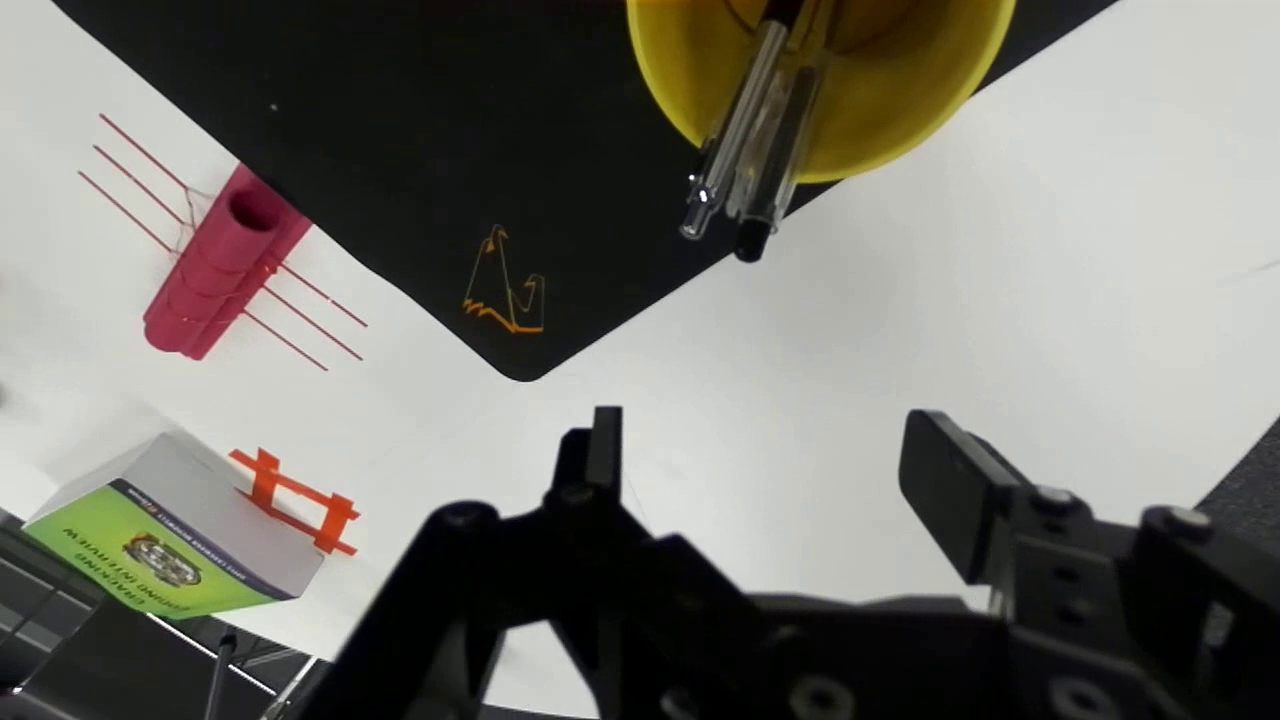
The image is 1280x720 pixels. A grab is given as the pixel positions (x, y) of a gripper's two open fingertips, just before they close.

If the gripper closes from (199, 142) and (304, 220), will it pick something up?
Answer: No

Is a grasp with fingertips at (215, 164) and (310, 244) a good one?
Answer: No

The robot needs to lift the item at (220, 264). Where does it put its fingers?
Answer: [[172, 245], [259, 311]]

